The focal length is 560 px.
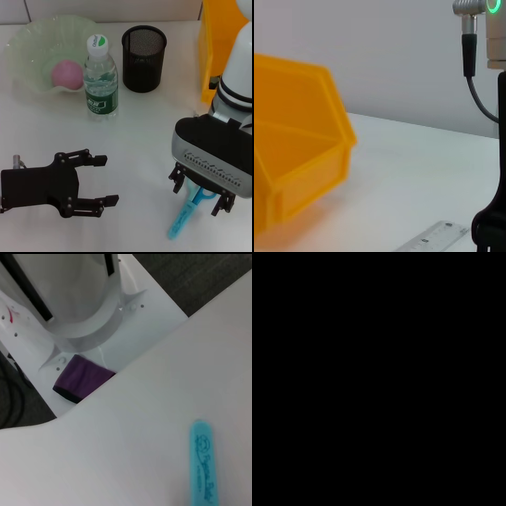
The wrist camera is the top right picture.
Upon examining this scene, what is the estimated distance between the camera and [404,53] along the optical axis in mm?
804

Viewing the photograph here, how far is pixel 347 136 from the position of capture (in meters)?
0.494

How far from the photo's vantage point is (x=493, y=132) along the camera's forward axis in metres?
0.811

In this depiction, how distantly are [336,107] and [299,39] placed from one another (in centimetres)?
36.5

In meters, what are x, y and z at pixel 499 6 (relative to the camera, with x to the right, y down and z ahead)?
(0.057, -0.057, 0.272)

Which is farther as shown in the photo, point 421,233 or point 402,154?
point 402,154

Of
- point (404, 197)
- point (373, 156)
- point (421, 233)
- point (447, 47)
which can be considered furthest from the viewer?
point (447, 47)

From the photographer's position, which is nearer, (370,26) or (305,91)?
(305,91)

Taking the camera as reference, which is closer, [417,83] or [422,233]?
[422,233]

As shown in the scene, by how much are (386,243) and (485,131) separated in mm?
399

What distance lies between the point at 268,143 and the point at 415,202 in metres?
0.147

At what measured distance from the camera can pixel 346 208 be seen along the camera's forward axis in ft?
1.653

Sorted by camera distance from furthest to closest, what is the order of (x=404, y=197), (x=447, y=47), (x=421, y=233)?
(x=447, y=47)
(x=404, y=197)
(x=421, y=233)

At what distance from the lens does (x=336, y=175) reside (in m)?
0.480

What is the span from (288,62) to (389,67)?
0.324 metres

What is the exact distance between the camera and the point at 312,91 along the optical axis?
494 millimetres

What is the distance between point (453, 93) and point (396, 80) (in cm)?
8.5

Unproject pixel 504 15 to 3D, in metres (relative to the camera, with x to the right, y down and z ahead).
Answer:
(0.059, -0.053, 0.270)

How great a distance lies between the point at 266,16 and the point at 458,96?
0.986ft

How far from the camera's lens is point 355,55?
0.820 metres

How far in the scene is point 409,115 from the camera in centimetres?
82.4

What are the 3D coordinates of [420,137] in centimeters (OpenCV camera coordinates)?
(5.3, 1.5, 74.0)

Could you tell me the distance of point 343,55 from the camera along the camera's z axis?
824 mm
